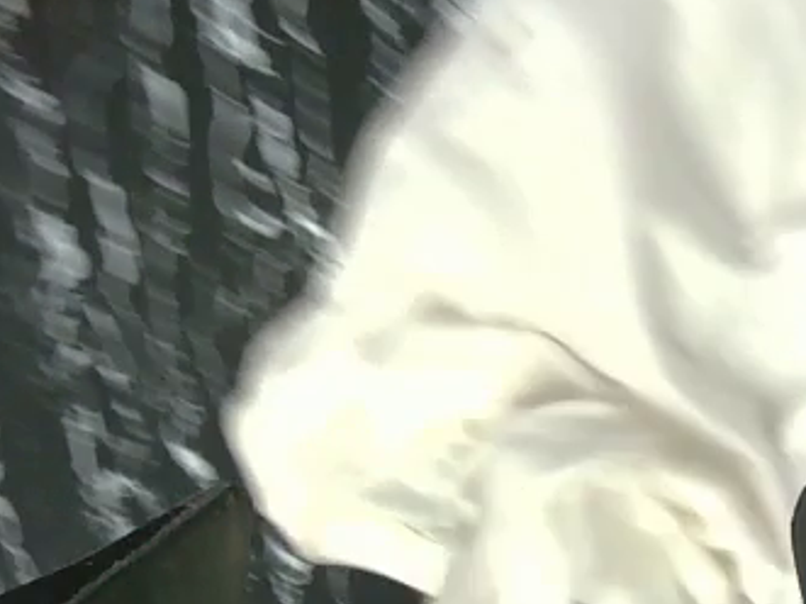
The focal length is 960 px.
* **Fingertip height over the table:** 0.200 meters
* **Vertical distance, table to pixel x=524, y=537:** 0.043 meters
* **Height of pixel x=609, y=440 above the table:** 0.025 meters
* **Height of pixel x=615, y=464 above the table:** 0.031 meters
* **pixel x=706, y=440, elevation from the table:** 0.019 meters
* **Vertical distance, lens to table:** 0.315 meters
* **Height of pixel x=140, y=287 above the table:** 0.000 meters
